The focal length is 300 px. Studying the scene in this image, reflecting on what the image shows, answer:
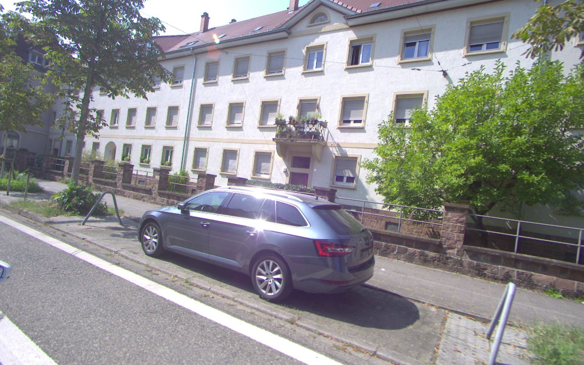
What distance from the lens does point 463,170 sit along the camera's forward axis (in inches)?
343

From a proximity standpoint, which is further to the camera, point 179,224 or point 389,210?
point 389,210

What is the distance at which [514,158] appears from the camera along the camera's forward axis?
8.04 m

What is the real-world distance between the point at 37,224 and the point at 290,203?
6937 mm

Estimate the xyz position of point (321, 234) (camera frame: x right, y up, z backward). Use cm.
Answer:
(38, -56, -398)

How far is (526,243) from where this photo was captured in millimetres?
11290

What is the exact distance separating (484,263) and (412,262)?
1.55m

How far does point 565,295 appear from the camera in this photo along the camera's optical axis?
613 centimetres

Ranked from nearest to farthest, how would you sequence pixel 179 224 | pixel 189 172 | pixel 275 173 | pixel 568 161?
1. pixel 179 224
2. pixel 568 161
3. pixel 275 173
4. pixel 189 172

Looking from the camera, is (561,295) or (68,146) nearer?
(561,295)

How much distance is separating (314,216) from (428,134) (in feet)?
26.0

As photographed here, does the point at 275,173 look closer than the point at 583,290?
No

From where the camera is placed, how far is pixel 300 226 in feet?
13.4

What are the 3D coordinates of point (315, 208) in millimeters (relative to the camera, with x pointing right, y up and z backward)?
(317, -251, -4306)

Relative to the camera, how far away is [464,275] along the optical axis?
703cm

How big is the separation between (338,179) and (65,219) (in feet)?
37.5

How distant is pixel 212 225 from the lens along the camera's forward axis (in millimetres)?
4770

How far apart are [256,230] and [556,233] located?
39.6ft

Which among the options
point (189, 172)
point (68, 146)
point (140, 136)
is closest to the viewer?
point (189, 172)

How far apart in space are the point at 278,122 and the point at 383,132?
6290 millimetres

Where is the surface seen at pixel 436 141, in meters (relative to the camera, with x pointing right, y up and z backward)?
(5.17, 1.70, -10.84)

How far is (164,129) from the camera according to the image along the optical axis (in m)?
23.1

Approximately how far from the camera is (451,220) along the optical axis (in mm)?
7339
